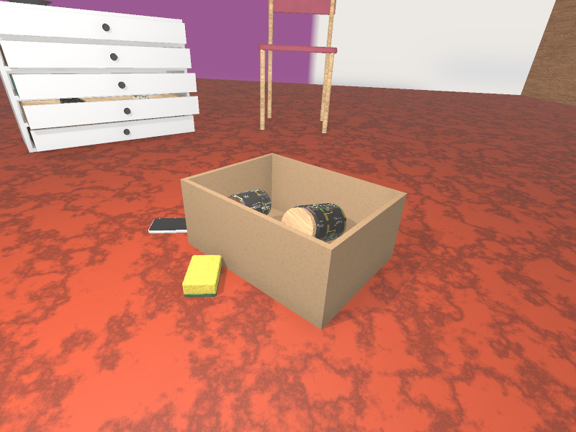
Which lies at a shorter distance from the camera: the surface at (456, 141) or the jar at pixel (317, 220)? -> jar at pixel (317, 220)
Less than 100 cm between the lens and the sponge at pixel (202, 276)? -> yes
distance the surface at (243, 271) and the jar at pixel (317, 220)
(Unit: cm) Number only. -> 19.2
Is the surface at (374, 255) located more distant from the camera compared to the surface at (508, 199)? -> no
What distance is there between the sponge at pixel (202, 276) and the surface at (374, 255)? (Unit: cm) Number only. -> 34.9
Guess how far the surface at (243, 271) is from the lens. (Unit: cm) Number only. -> 64.8
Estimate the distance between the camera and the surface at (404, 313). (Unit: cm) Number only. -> 58.9
